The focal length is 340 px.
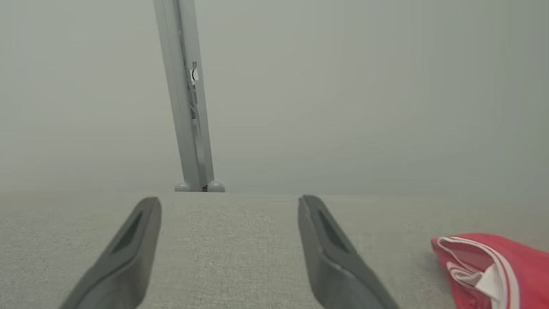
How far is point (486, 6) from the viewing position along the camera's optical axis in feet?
1.866

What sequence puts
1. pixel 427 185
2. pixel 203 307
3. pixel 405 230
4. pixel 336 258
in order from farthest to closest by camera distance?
pixel 427 185, pixel 405 230, pixel 203 307, pixel 336 258

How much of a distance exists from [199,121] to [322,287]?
643 millimetres

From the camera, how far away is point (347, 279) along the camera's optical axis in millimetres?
79

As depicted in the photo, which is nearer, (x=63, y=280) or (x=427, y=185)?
(x=63, y=280)

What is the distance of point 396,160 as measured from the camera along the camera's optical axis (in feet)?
2.249

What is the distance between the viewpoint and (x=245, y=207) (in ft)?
1.319

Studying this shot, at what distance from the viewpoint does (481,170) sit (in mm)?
674

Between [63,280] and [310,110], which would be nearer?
[63,280]

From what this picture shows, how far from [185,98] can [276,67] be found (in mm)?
195

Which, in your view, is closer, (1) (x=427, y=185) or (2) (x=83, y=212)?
(2) (x=83, y=212)

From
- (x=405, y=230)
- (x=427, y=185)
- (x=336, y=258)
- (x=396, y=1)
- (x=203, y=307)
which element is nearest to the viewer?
(x=336, y=258)

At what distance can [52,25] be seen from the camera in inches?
24.68

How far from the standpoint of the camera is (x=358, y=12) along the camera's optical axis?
59.2cm

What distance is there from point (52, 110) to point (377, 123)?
0.688m

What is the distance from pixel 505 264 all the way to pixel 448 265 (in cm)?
4.2

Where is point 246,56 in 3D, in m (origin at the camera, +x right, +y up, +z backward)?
(-0.053, 0.185, -0.638)

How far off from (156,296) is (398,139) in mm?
537

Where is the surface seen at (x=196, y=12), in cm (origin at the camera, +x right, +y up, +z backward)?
(-14.5, 26.5, -61.6)

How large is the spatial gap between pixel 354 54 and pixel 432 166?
0.844 feet

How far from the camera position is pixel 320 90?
0.648m

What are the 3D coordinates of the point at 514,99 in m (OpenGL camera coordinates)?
(0.395, 0.092, -0.618)

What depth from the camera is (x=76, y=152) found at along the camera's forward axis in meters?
0.739
